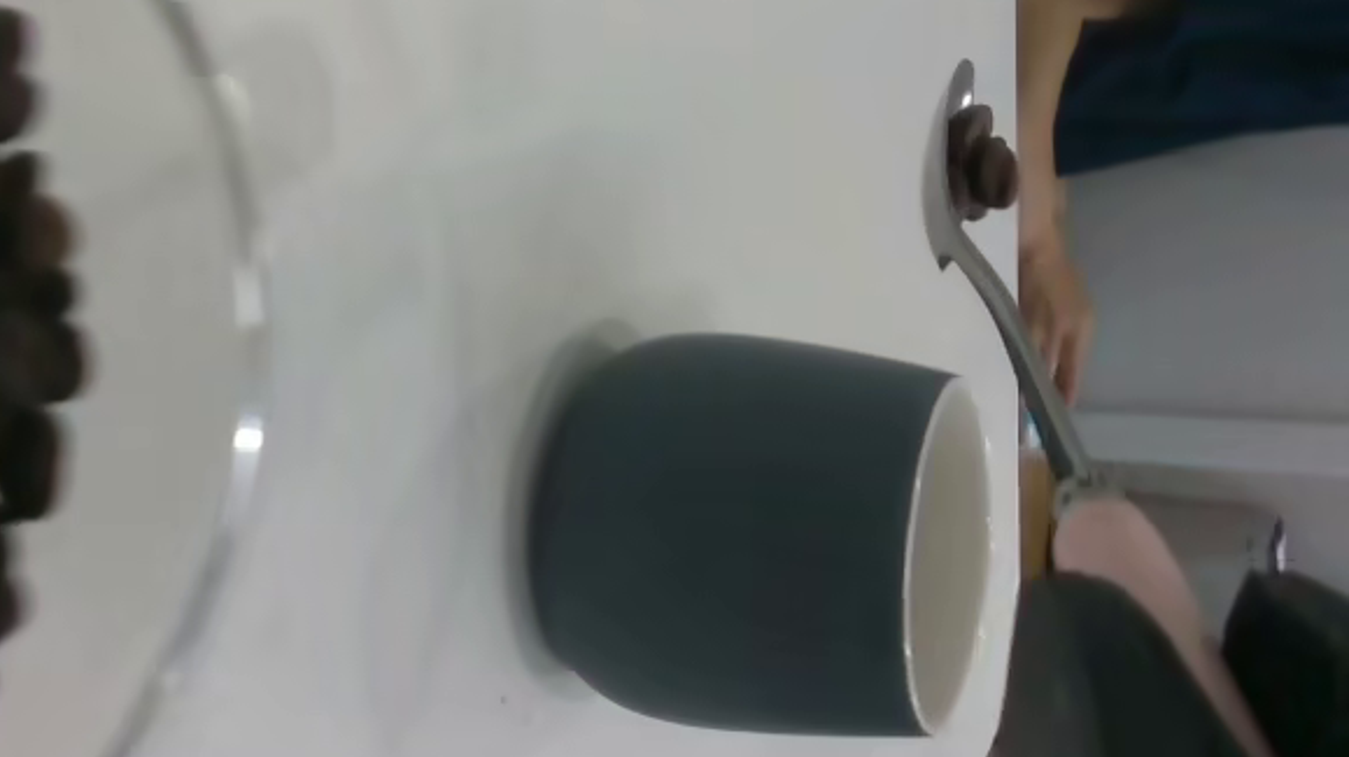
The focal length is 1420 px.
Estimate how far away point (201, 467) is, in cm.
23.6
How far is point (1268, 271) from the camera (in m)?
1.52
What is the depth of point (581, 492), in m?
0.32
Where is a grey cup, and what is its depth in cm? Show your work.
Position in the image: (744, 536)
Edge pixels: (734, 730), (782, 342)
Apparent size = √((782 - 734)² + (730 - 342)²) = 391 px
Actual size ≈ 8.9 cm
Distance from the camera = focal length · actual size / apparent size = 1420 · 8.9 / 391 = 32.3 cm
